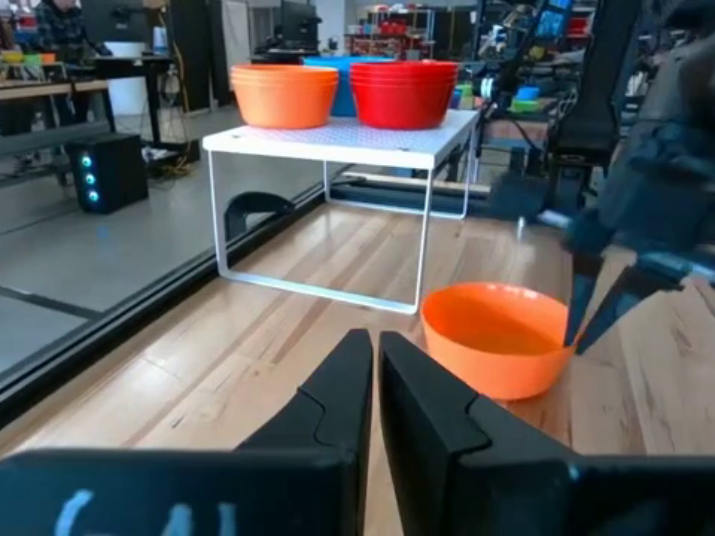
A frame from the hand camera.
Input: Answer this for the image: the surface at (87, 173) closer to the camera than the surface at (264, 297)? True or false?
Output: false
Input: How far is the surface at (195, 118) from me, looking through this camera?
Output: 3.94m
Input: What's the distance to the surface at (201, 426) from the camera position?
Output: 0.32m
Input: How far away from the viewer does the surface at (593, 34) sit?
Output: 0.56m
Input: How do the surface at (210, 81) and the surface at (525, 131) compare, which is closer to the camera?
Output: the surface at (525, 131)
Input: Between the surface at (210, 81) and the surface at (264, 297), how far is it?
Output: 3.77m
